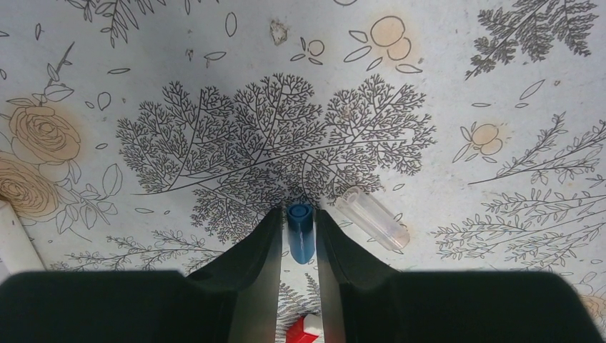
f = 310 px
The camera is separated from the surface at (265, 184) by 0.141 meters.
Of the surface at (328, 27) and the surface at (283, 284), the one in front from the camera's view is the surface at (328, 27).
The depth of the surface at (137, 306) is 0.032 meters.
Seen from the camera, the surface at (261, 36) lies at a depth of 0.104 meters.
Measured from the camera, the farther of the surface at (256, 189) and the surface at (286, 259) is the surface at (286, 259).
A straight line from the surface at (265, 184) to the surface at (283, 284) would be 0.075 meters long.
